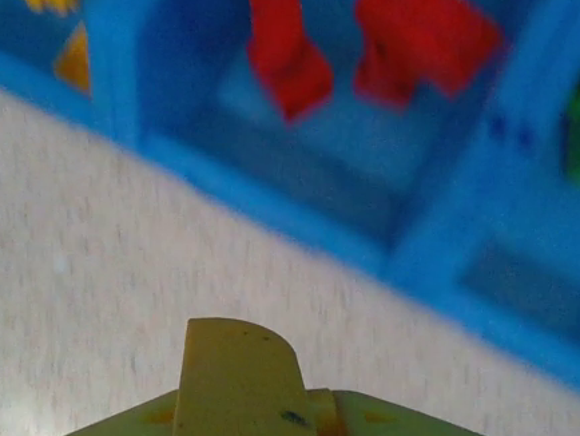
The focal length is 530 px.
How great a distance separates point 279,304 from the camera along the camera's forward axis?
0.293m

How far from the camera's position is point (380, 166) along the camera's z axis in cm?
29.8

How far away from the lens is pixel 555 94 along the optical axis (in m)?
0.189

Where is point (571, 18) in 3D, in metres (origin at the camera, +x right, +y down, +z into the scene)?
(0.101, -0.072, 0.193)

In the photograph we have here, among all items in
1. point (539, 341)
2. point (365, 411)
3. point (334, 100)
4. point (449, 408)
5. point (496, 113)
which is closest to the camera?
point (365, 411)

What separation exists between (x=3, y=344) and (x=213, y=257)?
13.4 centimetres

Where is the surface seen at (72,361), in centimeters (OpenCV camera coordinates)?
(-12.5, 8.3, 29.3)

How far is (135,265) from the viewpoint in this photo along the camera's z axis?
299 millimetres

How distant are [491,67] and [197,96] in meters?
0.148

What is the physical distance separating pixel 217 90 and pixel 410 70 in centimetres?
11.1

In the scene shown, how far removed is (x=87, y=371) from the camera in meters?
0.291

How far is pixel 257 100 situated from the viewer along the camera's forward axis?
1.005 ft

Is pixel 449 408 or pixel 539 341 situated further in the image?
pixel 449 408

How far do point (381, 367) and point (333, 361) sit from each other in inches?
1.03

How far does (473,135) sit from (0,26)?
29.7 centimetres

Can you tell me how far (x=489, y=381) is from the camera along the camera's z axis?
28.3 cm

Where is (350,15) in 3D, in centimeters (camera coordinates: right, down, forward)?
(3.6, -12.0, 31.2)

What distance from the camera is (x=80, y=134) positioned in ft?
1.022

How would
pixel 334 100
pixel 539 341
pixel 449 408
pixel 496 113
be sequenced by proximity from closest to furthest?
pixel 496 113
pixel 539 341
pixel 449 408
pixel 334 100

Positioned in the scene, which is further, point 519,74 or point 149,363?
point 149,363

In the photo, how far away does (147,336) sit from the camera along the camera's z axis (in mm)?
293

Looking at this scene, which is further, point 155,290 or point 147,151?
point 155,290
